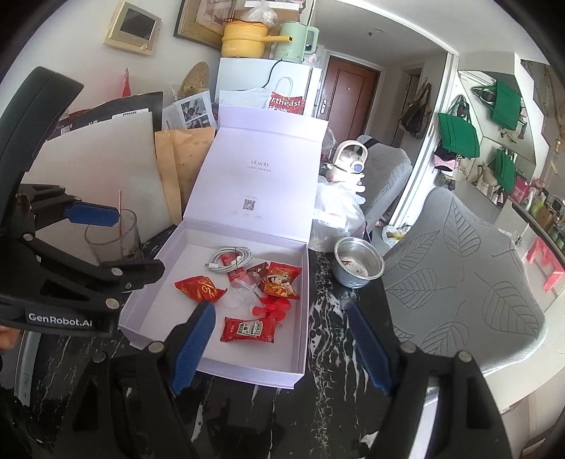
Query: Under 88 cm from the camera, the spot at x=227, y=163?
Result: Yes.
Query: Which is nearest the camera out of the spot at x=413, y=314 and the spot at x=423, y=108? Reply in plain English.
Result: the spot at x=413, y=314
Query: For the log: distance between the spot at x=254, y=330 and the spot at x=227, y=163? Reply in plain English.
Result: ~30.8 cm
